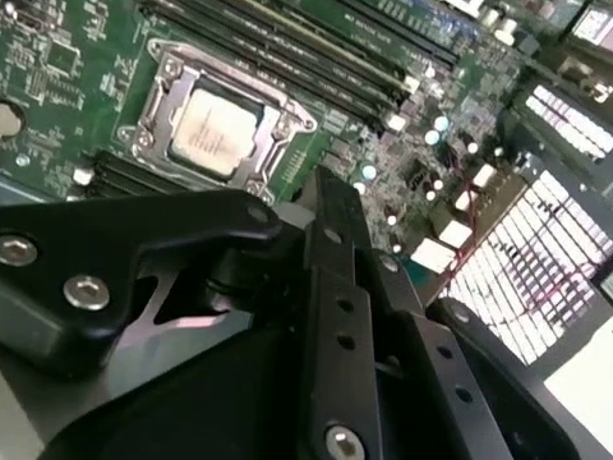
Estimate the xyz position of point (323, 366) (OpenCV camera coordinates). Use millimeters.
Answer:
(3, 20, 76)

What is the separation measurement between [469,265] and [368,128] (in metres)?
0.099

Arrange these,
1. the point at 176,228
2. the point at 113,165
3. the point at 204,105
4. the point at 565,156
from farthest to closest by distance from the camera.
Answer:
the point at 113,165 → the point at 204,105 → the point at 565,156 → the point at 176,228

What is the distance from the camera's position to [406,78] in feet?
0.871

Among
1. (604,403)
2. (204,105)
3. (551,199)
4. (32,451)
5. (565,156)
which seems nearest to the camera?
(32,451)

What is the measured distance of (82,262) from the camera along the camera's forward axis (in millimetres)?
78

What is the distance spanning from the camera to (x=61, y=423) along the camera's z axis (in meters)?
0.067

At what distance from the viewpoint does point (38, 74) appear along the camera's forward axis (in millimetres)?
281

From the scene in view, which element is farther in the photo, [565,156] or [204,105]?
[204,105]

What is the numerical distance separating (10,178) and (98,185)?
0.195ft

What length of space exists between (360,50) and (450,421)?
23.4 centimetres

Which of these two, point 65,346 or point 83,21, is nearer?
point 65,346

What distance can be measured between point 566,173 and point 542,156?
0.089 ft

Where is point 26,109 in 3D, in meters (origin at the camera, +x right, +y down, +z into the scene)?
(-0.165, -0.071, 0.292)

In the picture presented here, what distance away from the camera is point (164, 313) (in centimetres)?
10.4

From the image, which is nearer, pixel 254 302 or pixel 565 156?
pixel 254 302

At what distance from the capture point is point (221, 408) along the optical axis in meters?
0.071

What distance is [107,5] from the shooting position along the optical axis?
26.3cm

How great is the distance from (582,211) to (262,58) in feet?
0.582

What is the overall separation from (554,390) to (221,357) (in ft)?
0.534

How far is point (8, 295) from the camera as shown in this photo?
6.8 centimetres

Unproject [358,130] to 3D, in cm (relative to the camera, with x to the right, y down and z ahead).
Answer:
(3.0, -5.8, 29.9)

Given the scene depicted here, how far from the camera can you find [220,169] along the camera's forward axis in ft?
0.996
